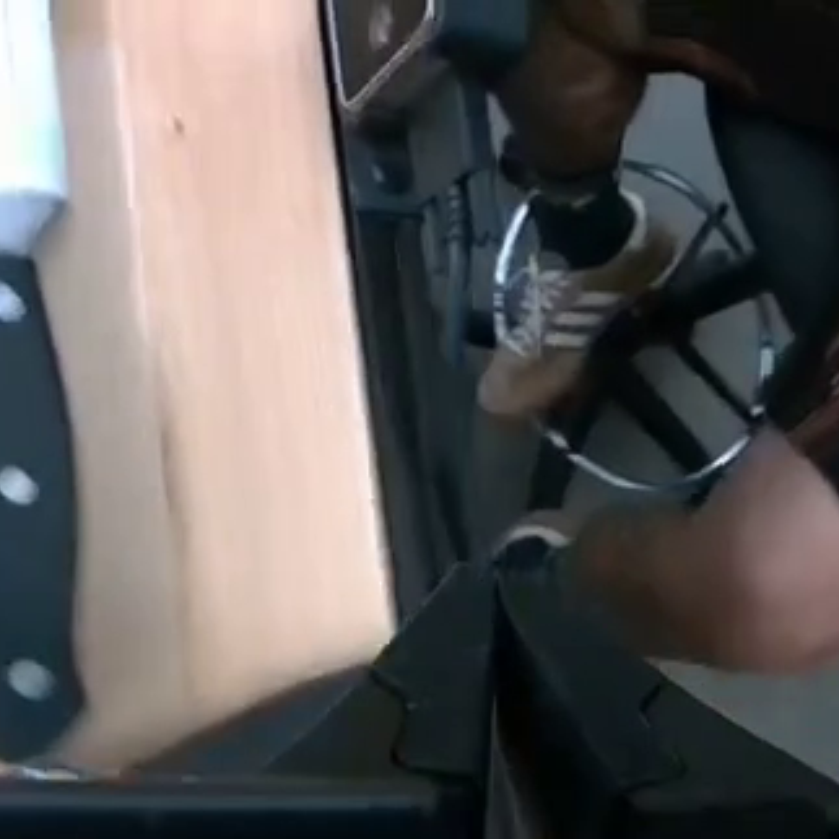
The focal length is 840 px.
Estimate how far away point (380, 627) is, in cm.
20.3
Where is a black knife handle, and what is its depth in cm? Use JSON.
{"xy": [14, 411], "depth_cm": 16.0}
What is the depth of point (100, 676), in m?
0.174
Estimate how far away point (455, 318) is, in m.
0.211
